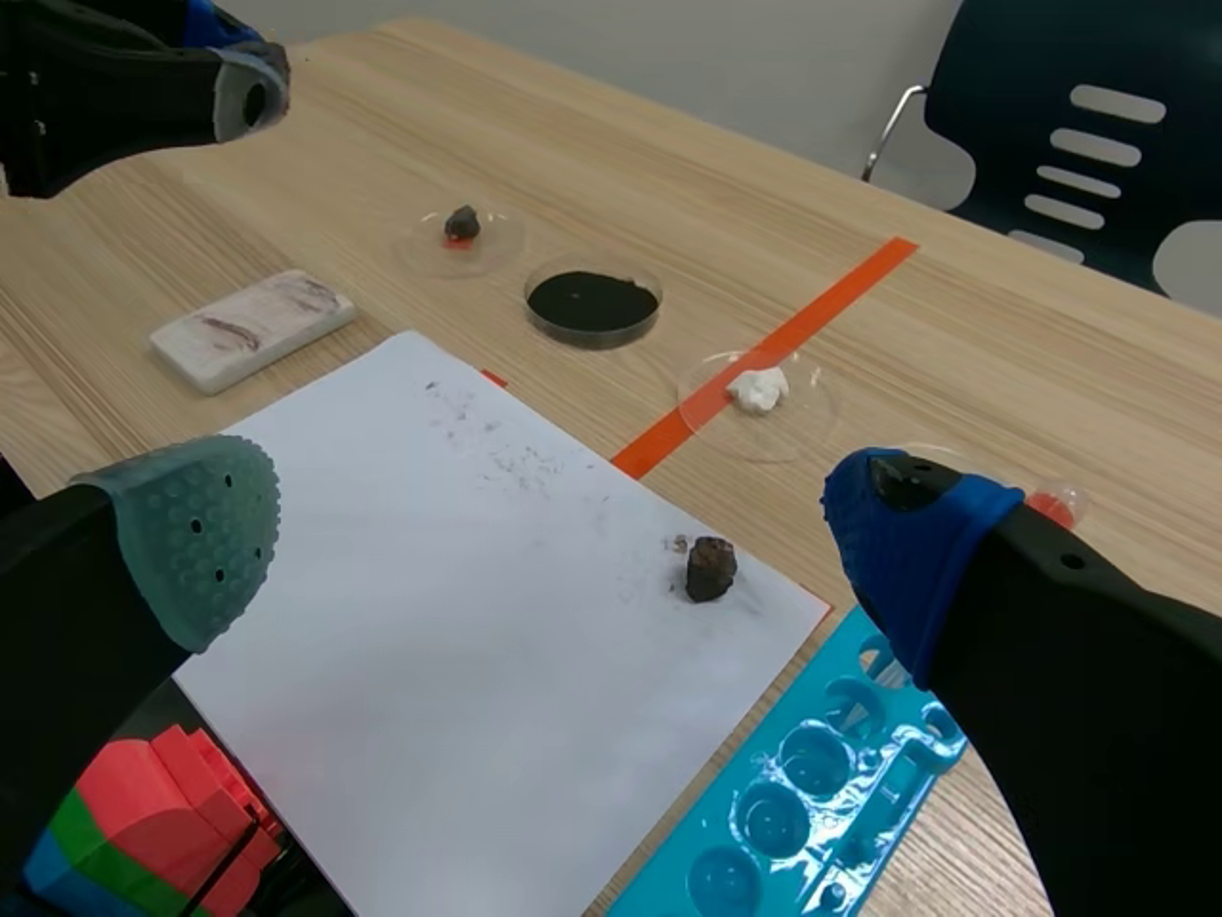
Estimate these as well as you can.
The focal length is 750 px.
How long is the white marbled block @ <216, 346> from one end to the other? The longest side of the white marbled block @ <216, 346> is approximately 0.102 metres.
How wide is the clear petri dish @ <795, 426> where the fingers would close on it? The true width of the clear petri dish @ <795, 426> is 0.090 metres.
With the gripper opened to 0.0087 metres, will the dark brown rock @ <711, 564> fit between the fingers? no
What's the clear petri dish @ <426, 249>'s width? In reality, the clear petri dish @ <426, 249> is 0.088 metres wide.
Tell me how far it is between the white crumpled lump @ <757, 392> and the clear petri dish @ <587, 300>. Straight-line distance, the white crumpled lump @ <757, 392> to the clear petri dish @ <587, 300>: 0.136 metres.
